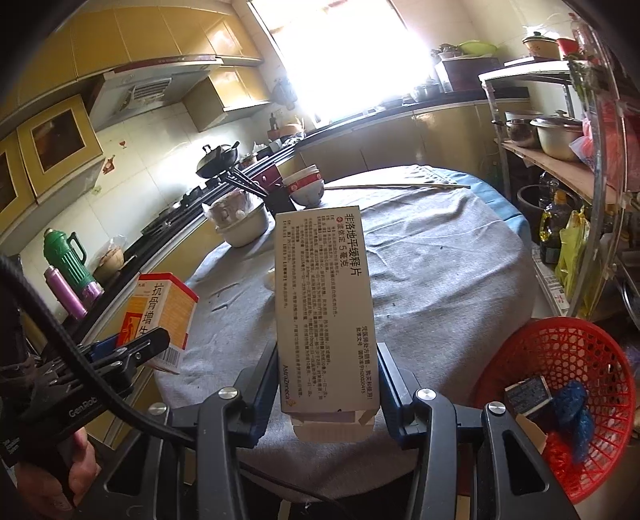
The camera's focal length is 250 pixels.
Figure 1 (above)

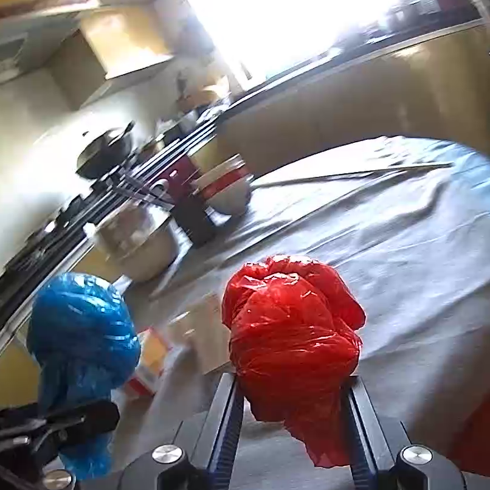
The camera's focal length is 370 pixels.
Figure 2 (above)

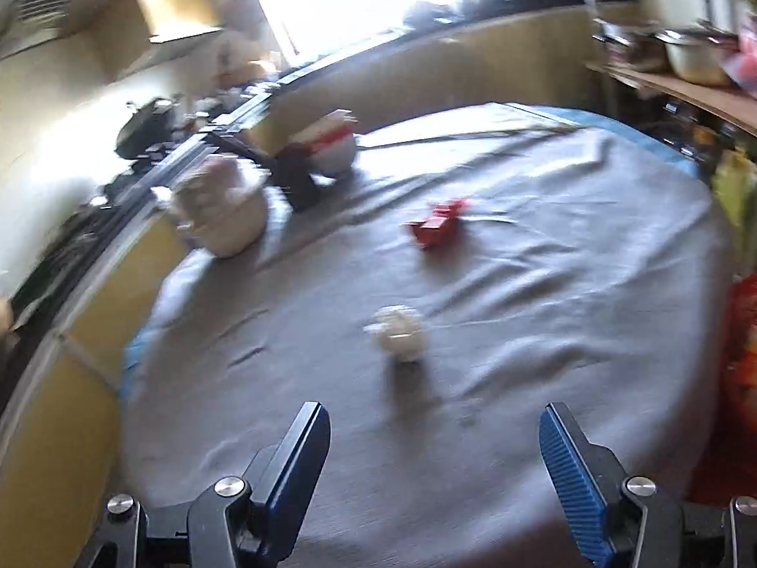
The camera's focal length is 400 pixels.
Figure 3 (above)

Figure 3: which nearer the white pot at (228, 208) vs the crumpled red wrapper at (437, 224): crumpled red wrapper
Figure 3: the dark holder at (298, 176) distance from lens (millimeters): 623
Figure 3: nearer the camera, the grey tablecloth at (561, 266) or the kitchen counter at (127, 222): grey tablecloth
